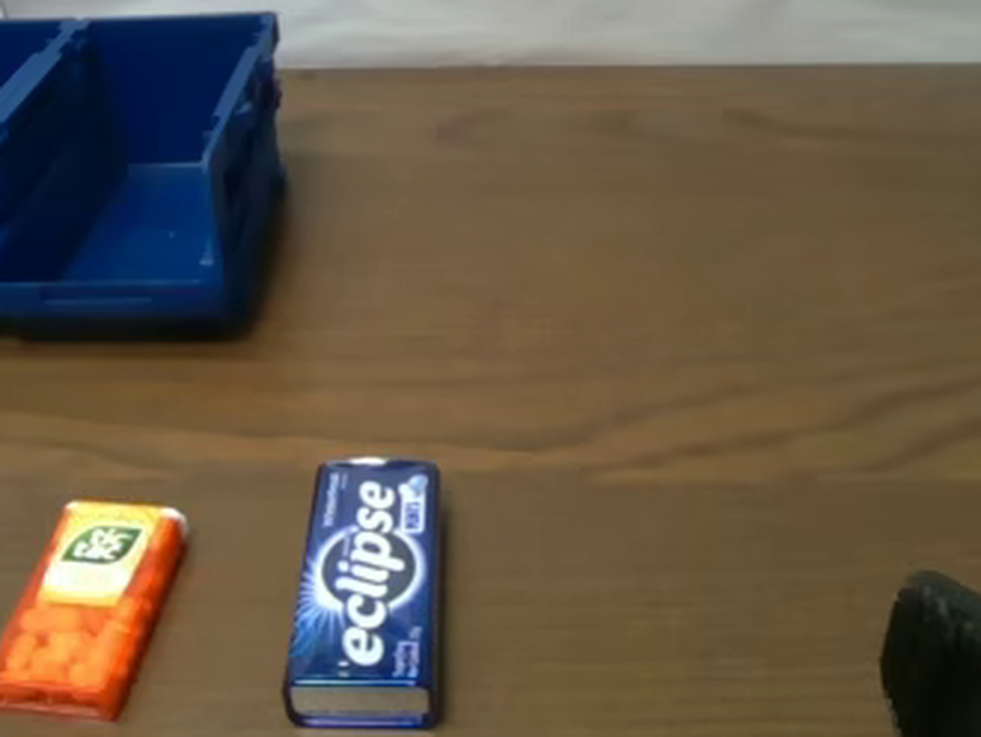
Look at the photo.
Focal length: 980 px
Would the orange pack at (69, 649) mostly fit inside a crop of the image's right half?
No
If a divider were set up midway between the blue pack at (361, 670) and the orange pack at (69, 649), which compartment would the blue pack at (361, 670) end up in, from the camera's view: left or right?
Right
